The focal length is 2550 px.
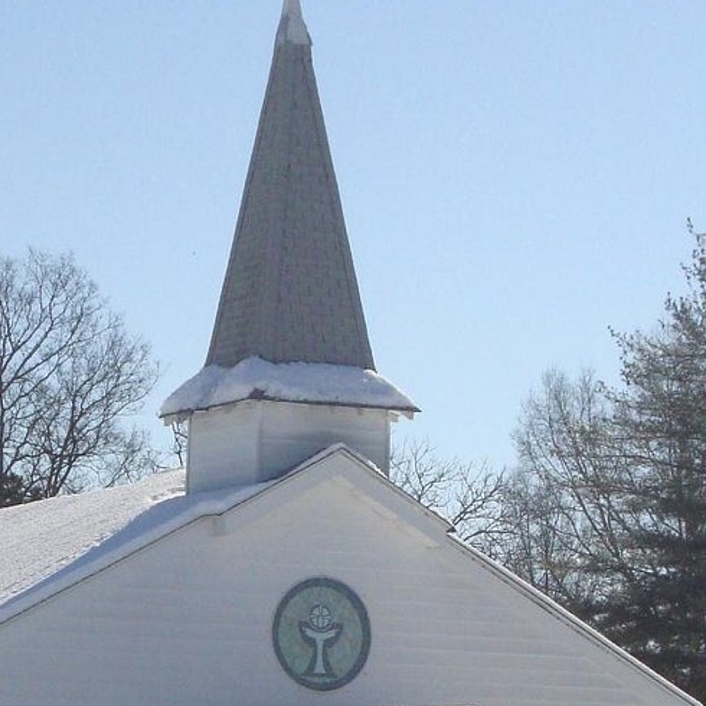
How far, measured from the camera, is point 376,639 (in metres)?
29.5

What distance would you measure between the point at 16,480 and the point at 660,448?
1631 cm

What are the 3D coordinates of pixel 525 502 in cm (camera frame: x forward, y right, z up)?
(6829, 462, -400)

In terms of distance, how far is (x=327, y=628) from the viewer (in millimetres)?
29117

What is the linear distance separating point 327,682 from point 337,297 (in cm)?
495

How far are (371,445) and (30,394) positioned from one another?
3622 centimetres

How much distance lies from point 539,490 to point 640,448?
382 inches

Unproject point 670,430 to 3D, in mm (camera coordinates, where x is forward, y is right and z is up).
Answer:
(58727, 7323, -1777)

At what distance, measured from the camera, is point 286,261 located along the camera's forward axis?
31.2 meters

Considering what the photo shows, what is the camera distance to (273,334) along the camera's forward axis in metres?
30.7

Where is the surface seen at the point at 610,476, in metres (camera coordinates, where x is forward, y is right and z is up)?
(59.80, 6.04, -2.89)

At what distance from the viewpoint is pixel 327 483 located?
2923cm

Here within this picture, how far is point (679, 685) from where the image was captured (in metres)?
57.7

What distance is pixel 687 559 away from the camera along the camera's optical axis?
57.3 m

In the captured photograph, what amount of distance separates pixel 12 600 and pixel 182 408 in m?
5.12

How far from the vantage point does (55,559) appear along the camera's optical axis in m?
29.1

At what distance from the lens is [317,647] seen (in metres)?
29.0
